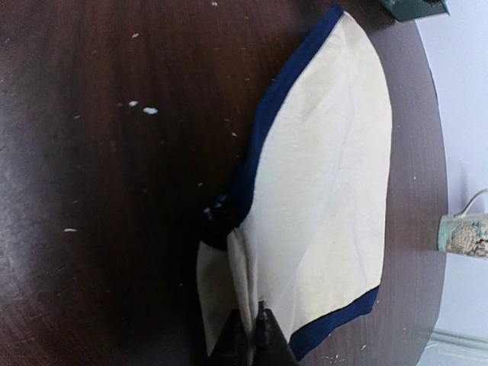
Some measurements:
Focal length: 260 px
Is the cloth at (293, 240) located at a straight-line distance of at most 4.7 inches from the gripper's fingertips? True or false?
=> True
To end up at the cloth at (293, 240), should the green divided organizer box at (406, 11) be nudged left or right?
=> Left
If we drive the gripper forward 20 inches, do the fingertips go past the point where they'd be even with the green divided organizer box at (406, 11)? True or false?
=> True
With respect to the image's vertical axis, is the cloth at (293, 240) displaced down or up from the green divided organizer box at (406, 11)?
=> Down
